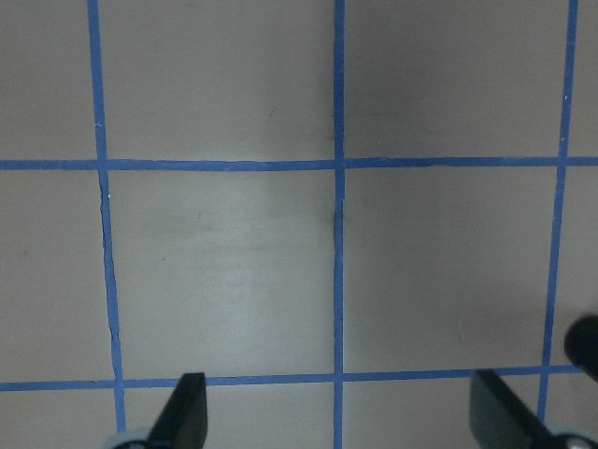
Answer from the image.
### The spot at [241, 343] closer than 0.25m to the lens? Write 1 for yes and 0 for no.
0

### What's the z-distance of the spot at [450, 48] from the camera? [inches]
Around 17.4in

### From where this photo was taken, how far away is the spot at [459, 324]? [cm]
Around 48.5cm

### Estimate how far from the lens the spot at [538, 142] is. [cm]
Around 46.0cm

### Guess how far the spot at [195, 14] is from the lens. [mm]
Around 423mm

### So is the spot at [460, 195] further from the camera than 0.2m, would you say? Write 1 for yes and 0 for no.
1

